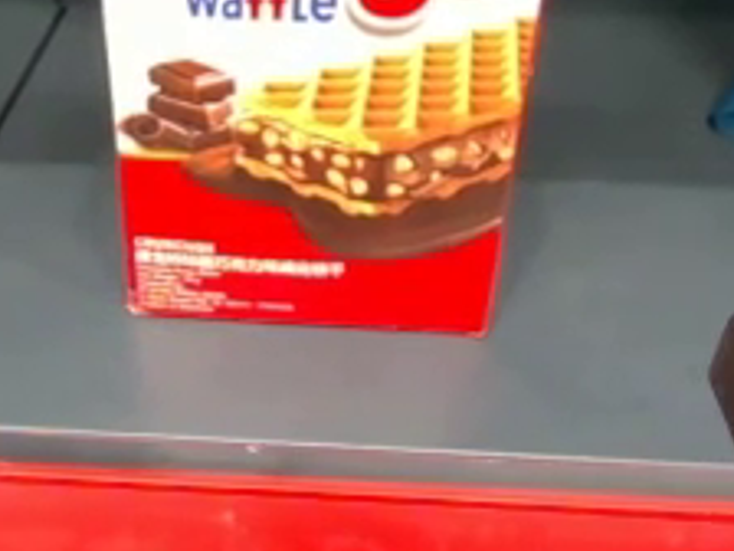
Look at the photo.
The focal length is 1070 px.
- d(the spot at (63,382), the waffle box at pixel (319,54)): 108 millimetres
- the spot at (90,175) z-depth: 372 millimetres
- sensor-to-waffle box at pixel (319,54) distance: 275 millimetres
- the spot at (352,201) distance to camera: 298 millimetres
